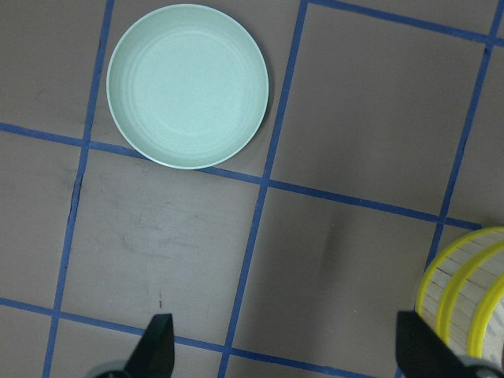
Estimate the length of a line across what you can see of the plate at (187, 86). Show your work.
True span: about 20.2 cm
Opposite edges: (106, 86), (268, 86)
Span in pixels = 268 - 106 = 162 px
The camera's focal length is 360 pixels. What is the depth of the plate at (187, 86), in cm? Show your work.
Distance = focal length * true span / span in pixels = 360 * 20.2 / 162 = 44.9 cm
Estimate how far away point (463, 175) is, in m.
0.484
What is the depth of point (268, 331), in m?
0.505
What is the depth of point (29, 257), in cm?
49.7
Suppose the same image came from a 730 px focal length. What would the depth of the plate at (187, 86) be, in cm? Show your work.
Distance = focal length * true span / span in pixels = 730 * 20.2 / 162 = 91.0 cm
